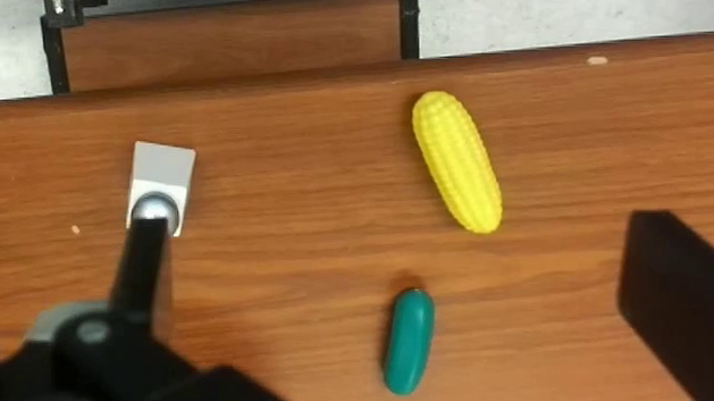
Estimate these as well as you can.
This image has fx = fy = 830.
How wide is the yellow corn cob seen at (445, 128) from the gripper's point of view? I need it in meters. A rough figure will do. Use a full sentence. The yellow corn cob seen at (445, 128) has a width of 0.03 m.
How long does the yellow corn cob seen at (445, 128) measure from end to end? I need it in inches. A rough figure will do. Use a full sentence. The maximum extent of the yellow corn cob seen at (445, 128) is roughly 3 in.
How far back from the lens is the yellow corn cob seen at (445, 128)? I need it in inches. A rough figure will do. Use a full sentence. Relative to the camera, the yellow corn cob seen at (445, 128) sits at a depth of 18 in.
